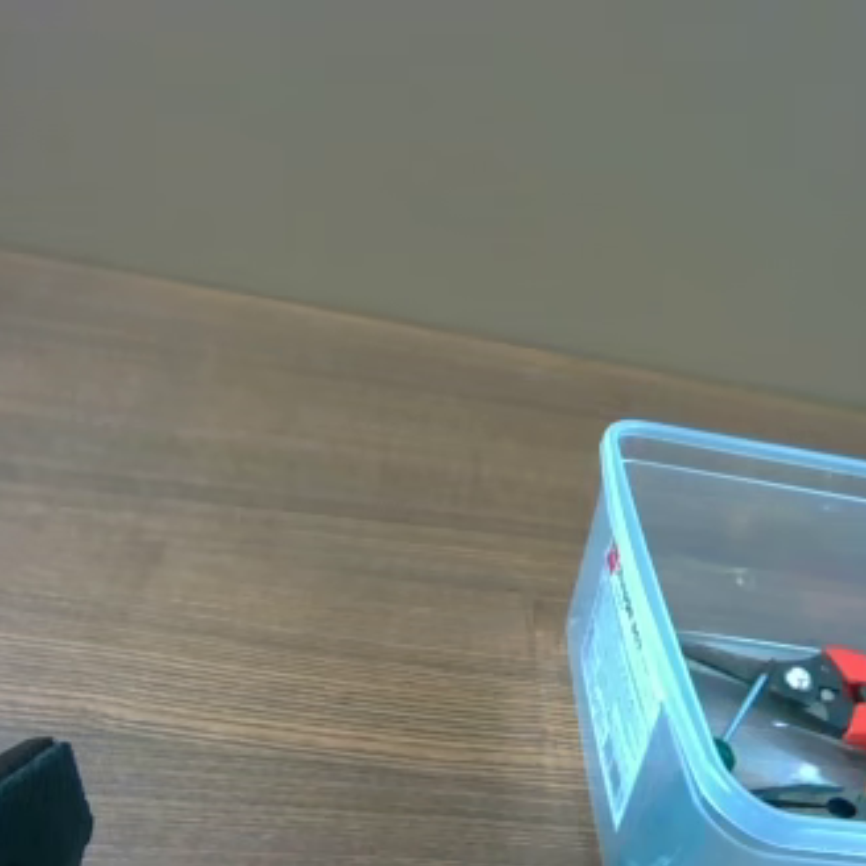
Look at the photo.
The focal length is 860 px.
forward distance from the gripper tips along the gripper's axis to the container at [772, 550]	24.7 cm
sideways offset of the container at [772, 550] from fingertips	right 11.9 cm
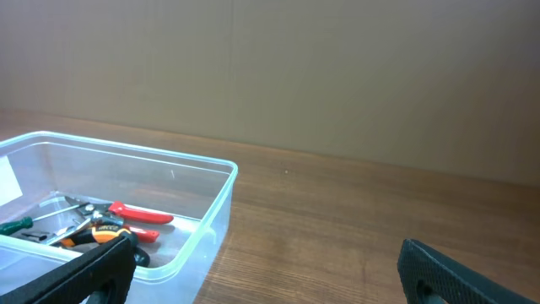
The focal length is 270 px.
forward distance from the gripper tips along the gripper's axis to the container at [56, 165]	28.3 cm
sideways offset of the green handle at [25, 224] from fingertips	left 29.9 cm
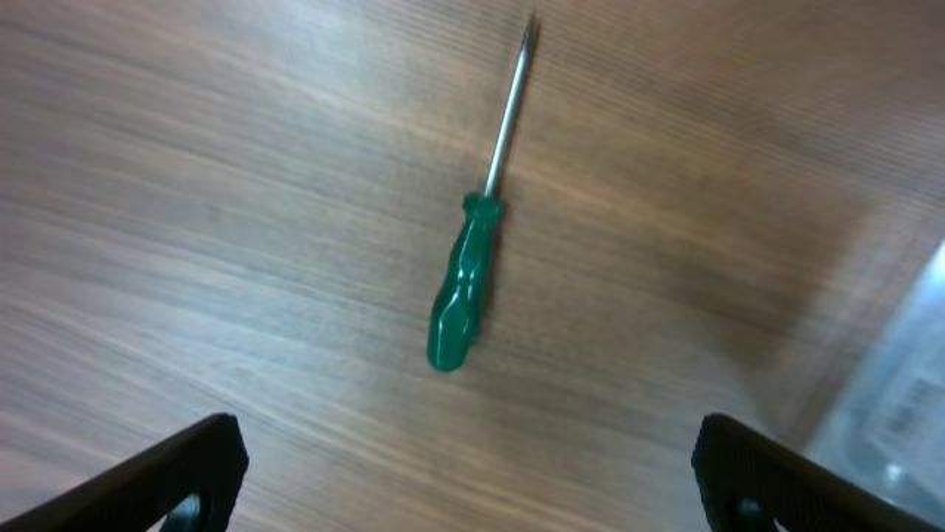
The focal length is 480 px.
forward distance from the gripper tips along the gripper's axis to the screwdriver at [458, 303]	8.8 cm
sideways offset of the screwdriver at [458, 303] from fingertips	left 0.5 cm
